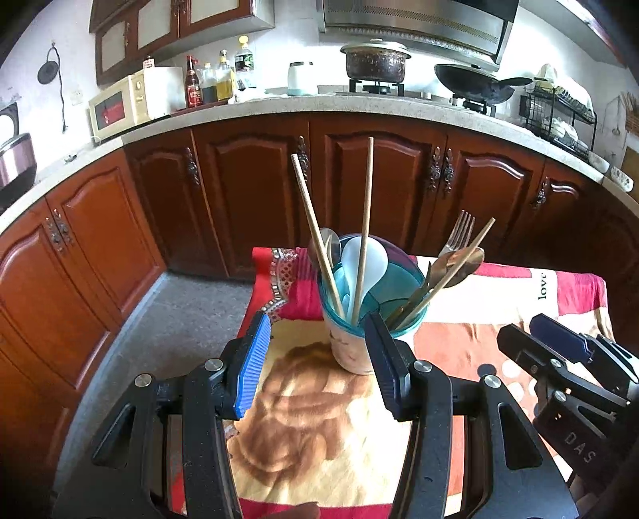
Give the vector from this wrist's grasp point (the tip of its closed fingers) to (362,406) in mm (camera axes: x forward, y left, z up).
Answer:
(128, -57, -143)

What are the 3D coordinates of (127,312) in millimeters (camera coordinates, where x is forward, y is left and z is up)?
(870, 871, -239)

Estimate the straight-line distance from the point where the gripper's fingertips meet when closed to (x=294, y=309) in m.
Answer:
0.263

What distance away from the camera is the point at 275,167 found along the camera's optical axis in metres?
0.734

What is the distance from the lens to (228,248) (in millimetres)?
989

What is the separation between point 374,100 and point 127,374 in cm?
134.0

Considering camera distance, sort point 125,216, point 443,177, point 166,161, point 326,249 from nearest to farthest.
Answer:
point 326,249 → point 443,177 → point 166,161 → point 125,216

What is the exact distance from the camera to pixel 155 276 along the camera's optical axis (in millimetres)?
1071

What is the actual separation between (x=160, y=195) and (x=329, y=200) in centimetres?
70.7

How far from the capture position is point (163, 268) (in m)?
1.125

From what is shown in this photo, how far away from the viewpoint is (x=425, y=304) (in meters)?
0.224

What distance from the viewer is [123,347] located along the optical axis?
832 mm

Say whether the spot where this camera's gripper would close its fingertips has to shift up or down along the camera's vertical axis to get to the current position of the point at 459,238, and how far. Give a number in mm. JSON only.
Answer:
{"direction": "up", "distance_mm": 57}

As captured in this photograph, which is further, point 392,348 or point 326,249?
point 326,249

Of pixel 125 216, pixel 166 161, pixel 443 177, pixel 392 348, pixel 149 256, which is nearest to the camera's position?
pixel 392 348

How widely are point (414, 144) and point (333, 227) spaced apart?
39.3 centimetres

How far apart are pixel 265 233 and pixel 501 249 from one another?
36.31 inches

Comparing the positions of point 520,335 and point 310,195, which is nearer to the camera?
point 520,335

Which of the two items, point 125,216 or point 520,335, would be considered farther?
point 125,216

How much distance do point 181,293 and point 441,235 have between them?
47.13 inches

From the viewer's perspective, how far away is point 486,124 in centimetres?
49.5

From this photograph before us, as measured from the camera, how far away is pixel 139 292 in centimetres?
96.2

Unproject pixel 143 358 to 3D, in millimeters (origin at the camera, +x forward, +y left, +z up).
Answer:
(810, 746, -423)

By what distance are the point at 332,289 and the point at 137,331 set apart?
3.740ft

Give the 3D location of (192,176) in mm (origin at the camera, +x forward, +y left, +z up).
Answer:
(781, 452, 310)

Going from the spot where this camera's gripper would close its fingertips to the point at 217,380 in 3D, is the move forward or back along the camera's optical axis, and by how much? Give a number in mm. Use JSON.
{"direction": "back", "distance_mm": 59}

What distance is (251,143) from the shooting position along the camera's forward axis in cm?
69.0
